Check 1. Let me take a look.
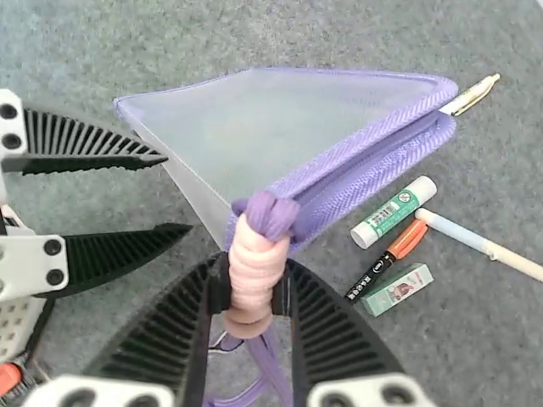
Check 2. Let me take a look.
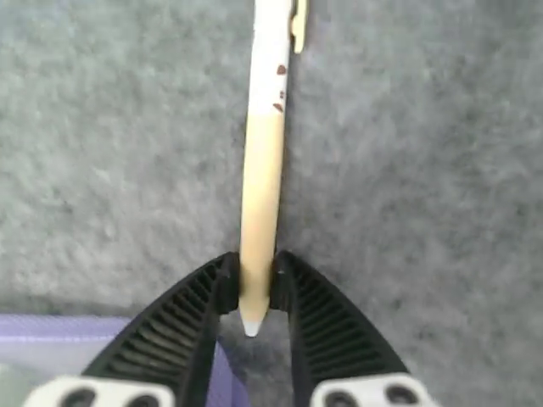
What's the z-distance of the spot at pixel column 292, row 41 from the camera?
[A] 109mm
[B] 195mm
[A]
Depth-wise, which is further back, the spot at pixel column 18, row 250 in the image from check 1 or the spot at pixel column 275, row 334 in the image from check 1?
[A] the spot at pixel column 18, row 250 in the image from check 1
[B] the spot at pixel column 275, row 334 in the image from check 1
[B]
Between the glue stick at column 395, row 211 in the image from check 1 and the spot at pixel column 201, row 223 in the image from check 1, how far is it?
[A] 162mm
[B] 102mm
[A]
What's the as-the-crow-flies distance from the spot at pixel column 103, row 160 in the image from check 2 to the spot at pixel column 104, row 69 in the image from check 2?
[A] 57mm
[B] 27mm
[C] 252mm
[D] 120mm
[B]
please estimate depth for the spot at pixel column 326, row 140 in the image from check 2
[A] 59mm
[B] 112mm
[B]
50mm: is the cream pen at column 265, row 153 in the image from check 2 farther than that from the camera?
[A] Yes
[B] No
[A]
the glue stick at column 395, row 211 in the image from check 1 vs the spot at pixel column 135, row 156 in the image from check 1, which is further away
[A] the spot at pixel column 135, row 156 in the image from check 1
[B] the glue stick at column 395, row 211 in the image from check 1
[B]
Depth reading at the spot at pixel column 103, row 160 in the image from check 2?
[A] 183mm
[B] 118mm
[B]
